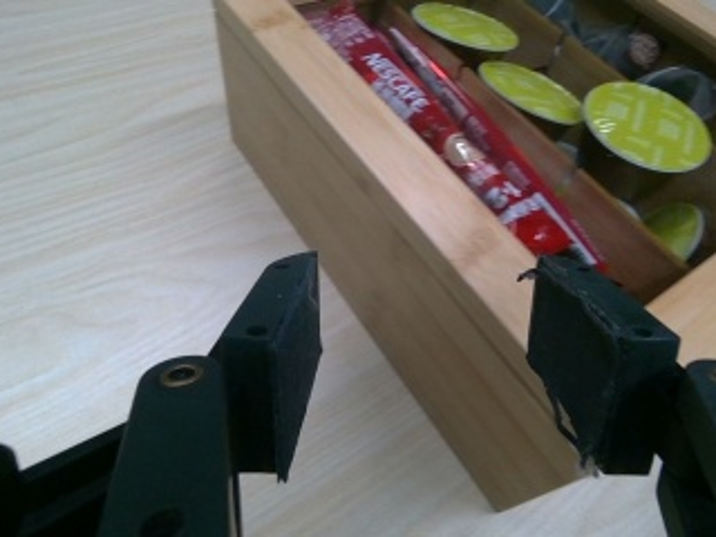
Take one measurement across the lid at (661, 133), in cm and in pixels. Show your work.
Actual size: about 5.3 cm
Edge pixels: (586, 96), (706, 156)
Size in pixels = sqrt((706 - 586)^2 + (156 - 96)^2) = 134 px
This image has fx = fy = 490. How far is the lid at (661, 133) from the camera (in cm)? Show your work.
Depth = focal length * actual size / size in pixels = 490 * 5.3 / 134 = 19.4 cm
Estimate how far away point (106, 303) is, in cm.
20.9
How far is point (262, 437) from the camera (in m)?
0.074
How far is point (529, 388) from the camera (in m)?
0.131
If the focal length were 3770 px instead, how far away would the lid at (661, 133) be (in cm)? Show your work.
Depth = focal length * actual size / size in pixels = 3770 * 5.3 / 134 = 149.1 cm
